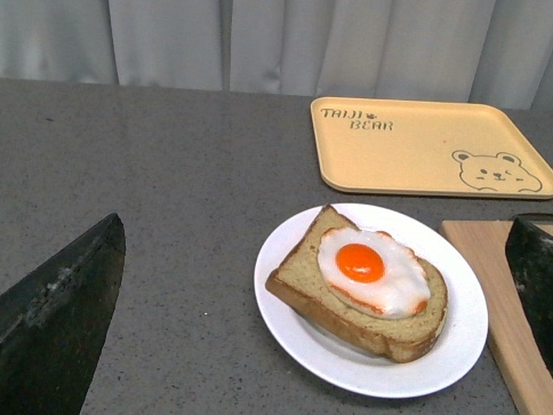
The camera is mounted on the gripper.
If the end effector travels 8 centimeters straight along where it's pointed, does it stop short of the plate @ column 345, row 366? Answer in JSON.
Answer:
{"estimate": true}
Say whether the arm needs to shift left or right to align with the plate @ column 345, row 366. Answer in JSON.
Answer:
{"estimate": "right"}
